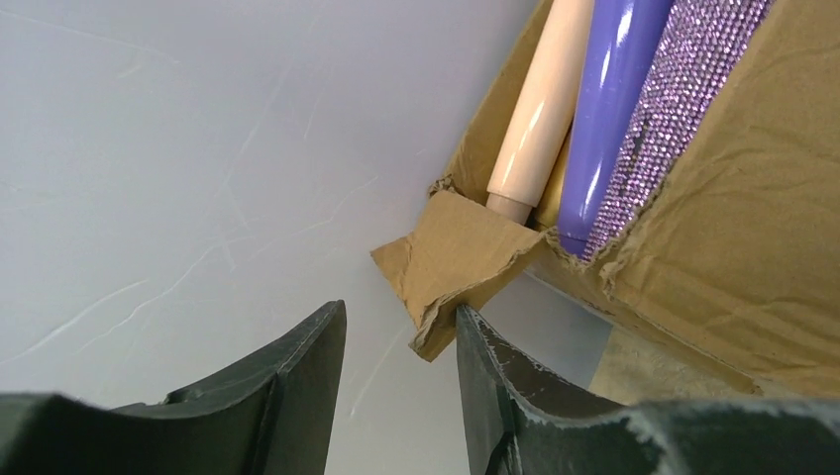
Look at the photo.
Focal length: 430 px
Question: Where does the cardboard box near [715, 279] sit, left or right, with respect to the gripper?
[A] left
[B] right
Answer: B

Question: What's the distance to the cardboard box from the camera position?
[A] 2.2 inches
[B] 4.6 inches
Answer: B

